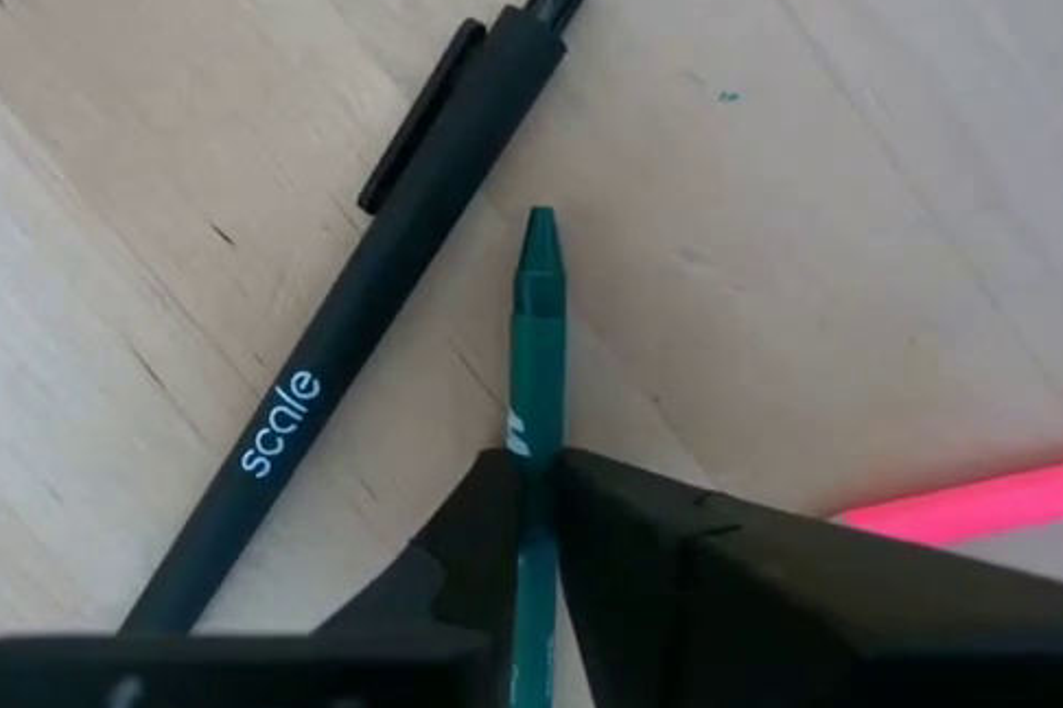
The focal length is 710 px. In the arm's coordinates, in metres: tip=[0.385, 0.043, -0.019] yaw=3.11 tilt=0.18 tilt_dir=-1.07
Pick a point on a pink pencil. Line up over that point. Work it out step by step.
Pink pencil: pixel (1009, 497)
Where the gripper would land: (547, 480)
Gap right in the picture ~ 0.068 m
Gap up in the picture ~ -0.001 m
Picture right, in the arm's axes = (cos(yaw), sin(yaw)) = (cos(3.11), sin(3.11)) = (-1.000, 0.032)
Picture up, in the arm's axes = (-sin(yaw), cos(yaw)) = (-0.032, -1.000)
Move = gap right * picture right + gap up * picture up = 0.068 * (-1.000, 0.032) + (-0.001) * (-0.032, -1.000) = (-0.068, 0.003) m
Target = tip + move = (0.385, 0.043) + (-0.068, 0.003) = (0.317, 0.046) m
Distance to move = sqrt((-0.068)**2 + 0.003**2) = 0.068 m
Already lined up (within 0.02 m)? 0.068 >= 0.02, so no
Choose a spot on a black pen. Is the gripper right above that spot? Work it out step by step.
Black pen: pixel (351, 339)
Where the gripper would land: (547, 480)
Gap right in the picture ~ -0.028 m
Gap up in the picture ~ 0.022 m
Picture right, in the arm's axes = (cos(yaw), sin(yaw)) = (cos(3.11), sin(3.11)) = (-1.000, 0.032)
Picture up, in the arm's axes = (-sin(yaw), cos(yaw)) = (-0.032, -1.000)
Move = gap right * picture right + gap up * picture up = -0.028 * (-1.000, 0.032) + 0.022 * (-0.032, -1.000) = (0.027, -0.023) m
Target = tip + move = (0.385, 0.043) + (0.027, -0.023) = (0.412, 0.020) m
Distance to move = sqrt(0.027**2 + (-0.023)**2) = 0.035 m
Lined up (within 0.02 m)? 0.035 >= 0.02, so no
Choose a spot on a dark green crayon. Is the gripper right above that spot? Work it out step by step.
Dark green crayon: pixel (536, 293)
Where the gripper would land: (547, 480)
Gap right in the picture ~ -0.002 m
Gap up in the picture ~ 0.029 m
Picture right, in the arm's axes = (cos(yaw), sin(yaw)) = (cos(3.11), sin(3.11)) = (-1.000, 0.032)
Picture up, in the arm's axes = (-sin(yaw), cos(yaw)) = (-0.032, -1.000)
Move = gap right * picture right + gap up * picture up = -0.002 * (-1.000, 0.032) + 0.029 * (-0.032, -1.000) = (0.001, -0.029) m
Target = tip + move = (0.385, 0.043) + (0.001, -0.029) = (0.386, 0.014) m
Distance to move = sqrt(0.001**2 + (-0.029)**2) = 0.029 m
Lined up (within 0.02 m)? 0.029 >= 0.02, so no
